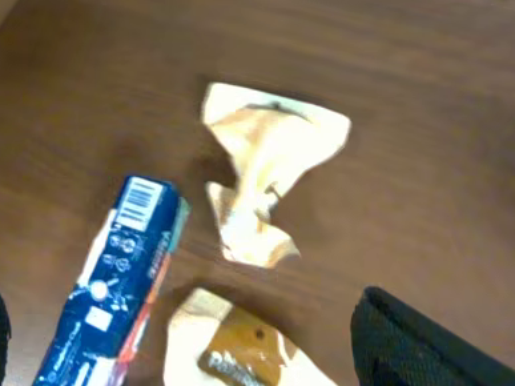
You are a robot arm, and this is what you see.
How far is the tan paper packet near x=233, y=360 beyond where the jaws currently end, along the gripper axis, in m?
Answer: About 0.188 metres
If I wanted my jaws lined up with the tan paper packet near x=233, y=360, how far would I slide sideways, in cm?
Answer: Right: 3.4 centimetres
